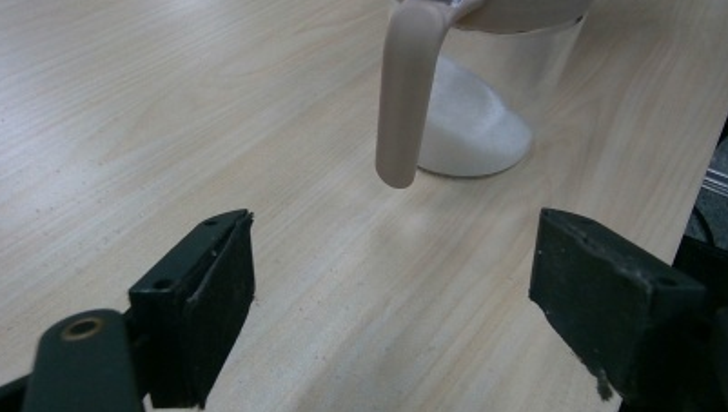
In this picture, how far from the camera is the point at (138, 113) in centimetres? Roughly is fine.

23

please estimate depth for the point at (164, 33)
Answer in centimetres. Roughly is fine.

29

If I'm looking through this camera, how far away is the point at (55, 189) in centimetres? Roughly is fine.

19

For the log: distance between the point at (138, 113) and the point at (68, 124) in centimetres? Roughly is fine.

4

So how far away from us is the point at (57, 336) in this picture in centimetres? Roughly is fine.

6

